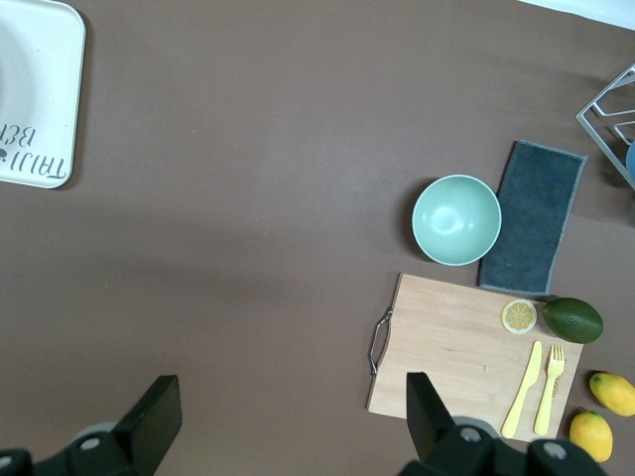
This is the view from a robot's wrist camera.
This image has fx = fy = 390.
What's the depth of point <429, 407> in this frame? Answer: I'd estimate 12.1 cm.
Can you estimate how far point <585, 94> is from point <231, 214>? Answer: ~58.7 cm
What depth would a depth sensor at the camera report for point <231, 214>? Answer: Depth: 59.4 cm.
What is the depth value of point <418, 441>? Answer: It's roughly 13.0 cm from the lens.
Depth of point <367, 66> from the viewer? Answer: 58.0 cm.
